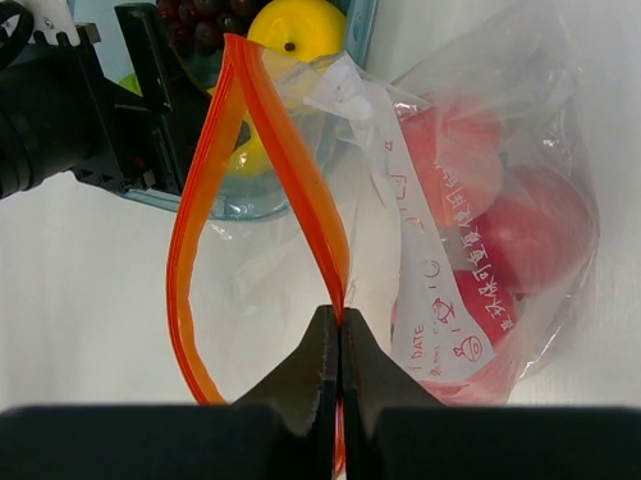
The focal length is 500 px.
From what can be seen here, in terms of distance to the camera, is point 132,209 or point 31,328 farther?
point 31,328

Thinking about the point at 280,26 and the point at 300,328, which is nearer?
the point at 280,26

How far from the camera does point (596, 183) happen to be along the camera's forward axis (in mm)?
326

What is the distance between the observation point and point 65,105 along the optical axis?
0.851ft

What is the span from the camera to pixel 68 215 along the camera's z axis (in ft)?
1.725

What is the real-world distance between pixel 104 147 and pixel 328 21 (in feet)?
0.541

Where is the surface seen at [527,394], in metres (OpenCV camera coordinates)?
(0.147, 0.110, 0.344)

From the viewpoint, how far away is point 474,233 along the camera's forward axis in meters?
0.278

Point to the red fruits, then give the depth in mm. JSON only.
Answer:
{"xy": [520, 216], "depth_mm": 279}

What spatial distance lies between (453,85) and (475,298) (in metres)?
0.173

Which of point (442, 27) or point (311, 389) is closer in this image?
point (311, 389)

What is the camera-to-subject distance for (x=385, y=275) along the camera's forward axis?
380 mm

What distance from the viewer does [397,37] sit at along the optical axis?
382 mm

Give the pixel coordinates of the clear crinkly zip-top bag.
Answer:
(481, 82)

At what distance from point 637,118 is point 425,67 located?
149mm

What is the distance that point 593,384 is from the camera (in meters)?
0.327

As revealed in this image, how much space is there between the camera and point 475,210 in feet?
0.918

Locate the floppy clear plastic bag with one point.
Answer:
(494,197)

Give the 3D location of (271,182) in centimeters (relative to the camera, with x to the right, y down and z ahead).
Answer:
(-3.2, -3.8, 33.6)

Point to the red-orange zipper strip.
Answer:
[298, 184]

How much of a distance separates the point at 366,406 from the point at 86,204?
0.506 metres
